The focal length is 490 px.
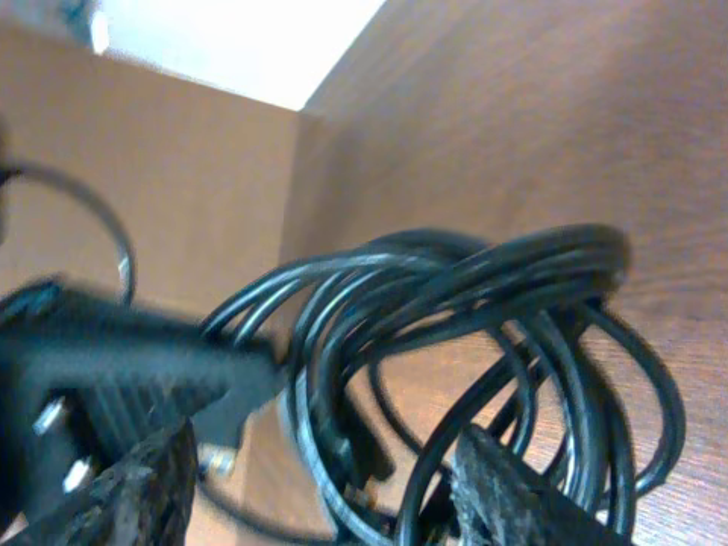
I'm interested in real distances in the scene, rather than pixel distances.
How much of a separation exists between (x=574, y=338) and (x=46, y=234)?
0.84m

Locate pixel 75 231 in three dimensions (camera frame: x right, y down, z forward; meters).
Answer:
(-0.472, -0.068, 0.768)

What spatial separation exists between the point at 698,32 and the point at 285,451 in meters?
0.60

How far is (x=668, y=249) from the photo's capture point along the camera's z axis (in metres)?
0.23

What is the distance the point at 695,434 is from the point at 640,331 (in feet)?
0.16

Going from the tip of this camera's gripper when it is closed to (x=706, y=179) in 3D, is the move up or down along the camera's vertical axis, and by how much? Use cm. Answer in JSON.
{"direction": "up", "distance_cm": 7.5}

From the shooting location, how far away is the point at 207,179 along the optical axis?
0.87 m

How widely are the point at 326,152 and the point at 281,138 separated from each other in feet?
0.77

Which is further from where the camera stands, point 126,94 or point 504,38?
point 126,94

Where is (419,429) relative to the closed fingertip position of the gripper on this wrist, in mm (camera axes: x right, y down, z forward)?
(49, 87, 291)

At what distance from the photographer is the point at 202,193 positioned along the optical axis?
34.03 inches

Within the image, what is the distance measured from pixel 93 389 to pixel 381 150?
46.2 cm

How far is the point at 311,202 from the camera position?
76.8 cm

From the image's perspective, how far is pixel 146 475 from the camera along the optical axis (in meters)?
0.07

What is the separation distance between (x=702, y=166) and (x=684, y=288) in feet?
0.18

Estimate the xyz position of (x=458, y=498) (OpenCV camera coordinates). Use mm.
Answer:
(17, 42, 92)

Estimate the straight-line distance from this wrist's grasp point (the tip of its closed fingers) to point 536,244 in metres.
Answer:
0.07

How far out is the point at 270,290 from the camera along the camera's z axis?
0.480 feet

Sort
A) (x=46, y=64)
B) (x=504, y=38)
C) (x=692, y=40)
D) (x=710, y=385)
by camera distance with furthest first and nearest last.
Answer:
1. (x=46, y=64)
2. (x=504, y=38)
3. (x=692, y=40)
4. (x=710, y=385)

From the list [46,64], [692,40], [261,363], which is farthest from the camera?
[46,64]

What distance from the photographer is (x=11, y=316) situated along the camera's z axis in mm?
142

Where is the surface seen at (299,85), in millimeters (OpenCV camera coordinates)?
(-116, -333, 865)

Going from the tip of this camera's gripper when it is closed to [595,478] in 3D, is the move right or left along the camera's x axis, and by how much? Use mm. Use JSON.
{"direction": "right", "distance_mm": 67}

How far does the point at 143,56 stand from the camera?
829 mm

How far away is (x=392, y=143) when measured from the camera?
53.4 centimetres

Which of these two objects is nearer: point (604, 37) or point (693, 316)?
point (693, 316)

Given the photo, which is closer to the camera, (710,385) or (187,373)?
(187,373)
